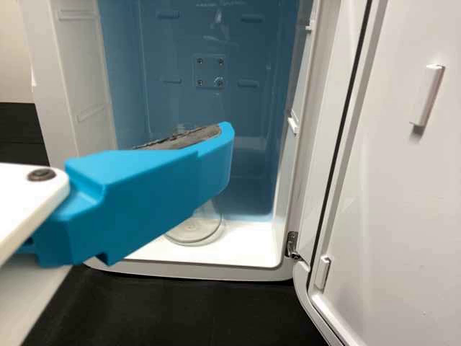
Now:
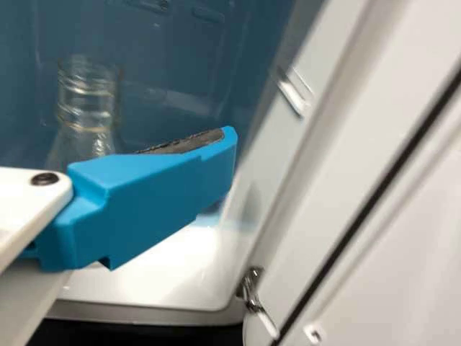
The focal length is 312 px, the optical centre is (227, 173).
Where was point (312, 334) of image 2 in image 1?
[325, 258]
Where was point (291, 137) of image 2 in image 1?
[294, 147]
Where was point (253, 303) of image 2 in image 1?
[293, 253]
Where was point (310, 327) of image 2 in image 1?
[324, 255]
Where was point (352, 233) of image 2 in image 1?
[329, 191]
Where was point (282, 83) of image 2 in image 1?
[289, 119]
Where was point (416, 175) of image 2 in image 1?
[345, 152]
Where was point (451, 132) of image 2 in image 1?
[352, 128]
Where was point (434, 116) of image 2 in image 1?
[344, 122]
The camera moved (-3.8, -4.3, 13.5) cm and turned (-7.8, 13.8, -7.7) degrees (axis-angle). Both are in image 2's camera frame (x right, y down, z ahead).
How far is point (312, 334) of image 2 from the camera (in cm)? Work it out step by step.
In image 1: (325, 258)
Lens distortion: small
Without the rotation = (325, 258) rotated by (7.8, -13.8, 7.7) degrees = (237, 218)
Disparity in y = 218 - 334 = -116 px
Pixels from centre = 218 - 173 = 45 px
Depth = (focal length × move down - pixels from centre × move ahead) / disparity = (312 × (-4.3) - 45 × 13.5) / (-116) = (-1341.6 - 607.5) / (-116) = -1949.1 / (-116) = 16.8 cm
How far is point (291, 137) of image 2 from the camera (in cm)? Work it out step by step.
In image 1: (294, 147)
Lens distortion: small
Without the rotation = (294, 147) rotated by (7.8, -13.8, 7.7) degrees = (224, 109)
Disparity in x = 224 - 291 = -67 px
Pixels from centre = 224 - 227 = -3 px
Depth = (focal length × move right - pixels from centre × move ahead) / disparity = (312 × (-3.8) - (-3) × 13.5) / (-67) = (-1185.6 - (-40.5)) / (-67) = -1145.1 / (-67) = 17.1 cm
